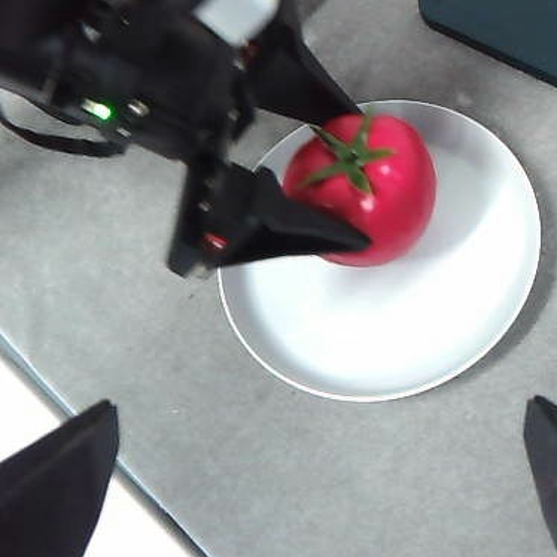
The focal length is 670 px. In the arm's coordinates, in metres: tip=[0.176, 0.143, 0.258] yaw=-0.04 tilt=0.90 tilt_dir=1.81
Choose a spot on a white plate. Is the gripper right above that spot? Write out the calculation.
White plate: at (387, 331)
Going straight down, the gripper lands at: (476, 540)
Error right in the image ≈ -0.037 m
Error up in the image ≈ 0.106 m
Image right, in the arm's axes = (cos(yaw), sin(yaw)) = (cos(-0.04), sin(-0.04)) = (0.999, -0.040)
Image up, in the arm's axes = (-sin(yaw), cos(yaw)) = (0.040, 0.999)
Move = error right * image right + error up * image up = -0.037 * (0.999, -0.040) + 0.106 * (0.040, 0.999) = (-0.033, 0.107) m
Goal = tip + move = (0.176, 0.143) + (-0.033, 0.107) = (0.143, 0.250) m
Length of the move = sqrt((-0.033)^2 + 0.107^2) = 0.112 m
Lined up (within 0.02 m)? 0.112 >= 0.02, so no
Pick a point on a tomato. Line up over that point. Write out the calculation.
Tomato: at (364, 170)
Going straight down, the gripper lands at: (476, 540)
Error right in the image ≈ -0.027 m
Error up in the image ≈ 0.154 m
Image right, in the arm's axes = (cos(yaw), sin(yaw)) = (cos(-0.04), sin(-0.04)) = (0.999, -0.040)
Image up, in the arm's axes = (-sin(yaw), cos(yaw)) = (0.040, 0.999)
Move = error right * image right + error up * image up = -0.027 * (0.999, -0.040) + 0.154 * (0.040, 0.999) = (-0.021, 0.155) m
Goal = tip + move = (0.176, 0.143) + (-0.021, 0.155) = (0.155, 0.298) m
Length of the move = sqrt((-0.021)^2 + 0.155^2) = 0.156 m
Already lined up (within 0.02 m)? 0.156 >= 0.02, so no
